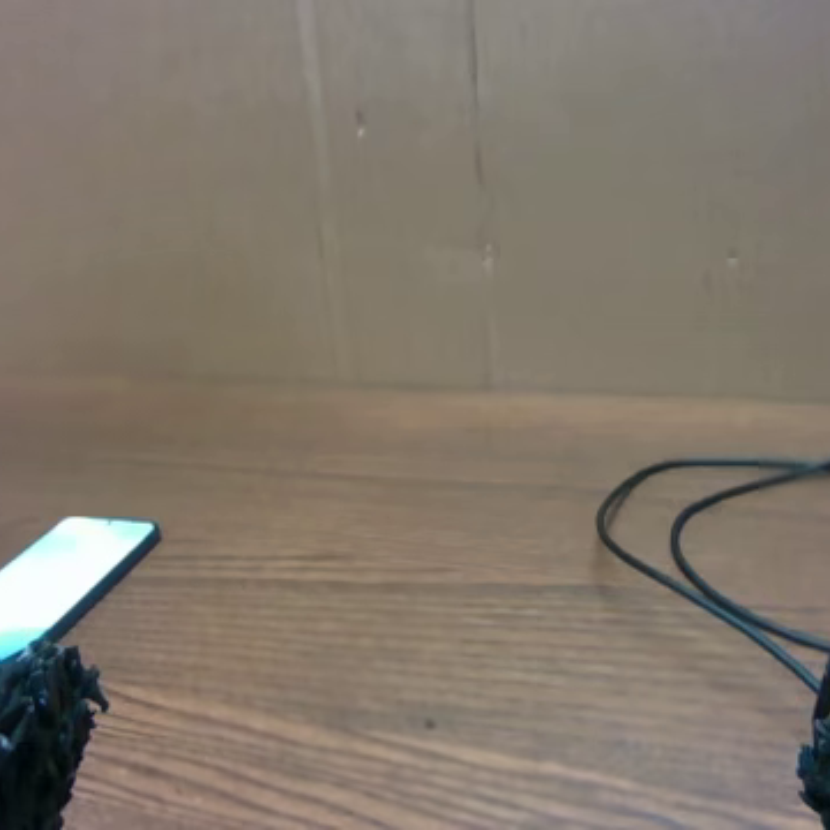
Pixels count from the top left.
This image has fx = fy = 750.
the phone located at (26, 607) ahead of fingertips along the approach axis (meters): 0.257
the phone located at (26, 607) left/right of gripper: left
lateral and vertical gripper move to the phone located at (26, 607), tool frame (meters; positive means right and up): [-0.241, -0.199]
